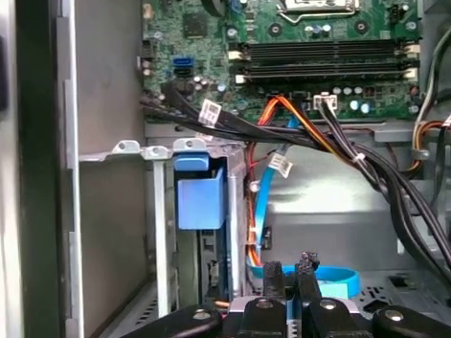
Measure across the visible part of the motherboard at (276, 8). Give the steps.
Actual size ≈ 24.1 cm
Edges: (143, 8), (417, 8)
Size in the image = 417 - 143 = 274 px
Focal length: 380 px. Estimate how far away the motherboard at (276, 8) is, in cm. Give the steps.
Distance from the camera = focal length * actual size / size in the image = 380 * 24.1 / 274 = 33.4 cm
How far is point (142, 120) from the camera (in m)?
0.339
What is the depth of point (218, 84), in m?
0.331
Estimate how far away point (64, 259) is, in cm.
18.7
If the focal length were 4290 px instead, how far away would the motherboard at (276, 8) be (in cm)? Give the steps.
Distance from the camera = focal length * actual size / size in the image = 4290 * 24.1 / 274 = 377.3 cm
